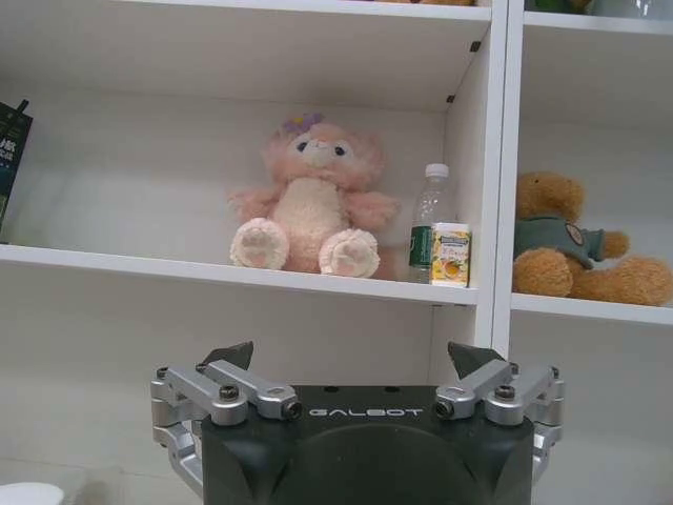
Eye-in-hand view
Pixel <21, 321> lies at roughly 71.8cm from the camera.
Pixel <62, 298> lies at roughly 72.0cm from the camera.
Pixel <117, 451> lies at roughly 68.6cm from the camera.
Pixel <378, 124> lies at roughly 73.7cm from the camera.
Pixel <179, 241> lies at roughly 72.4cm from the camera.
